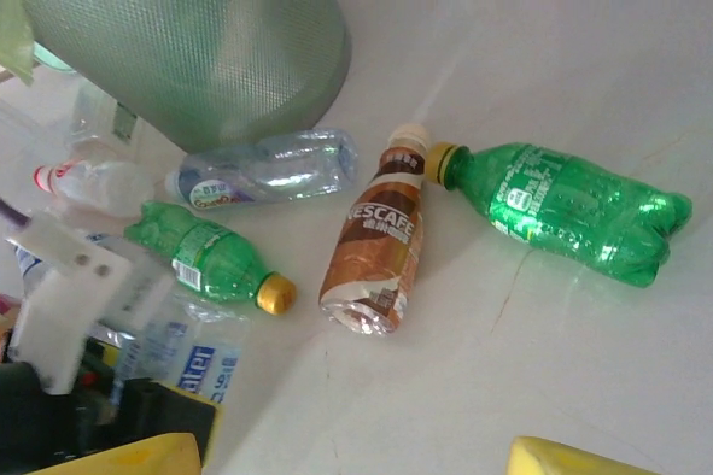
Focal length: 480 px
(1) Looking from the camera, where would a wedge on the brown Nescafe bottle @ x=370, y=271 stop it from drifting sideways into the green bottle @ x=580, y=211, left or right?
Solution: Right
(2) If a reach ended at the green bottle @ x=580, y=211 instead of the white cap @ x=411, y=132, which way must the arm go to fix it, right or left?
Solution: Left
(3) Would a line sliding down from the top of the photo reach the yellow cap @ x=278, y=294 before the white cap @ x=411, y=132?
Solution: No
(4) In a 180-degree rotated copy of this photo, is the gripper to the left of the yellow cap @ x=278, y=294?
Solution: Yes
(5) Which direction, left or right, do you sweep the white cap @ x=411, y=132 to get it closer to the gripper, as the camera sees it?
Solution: Left
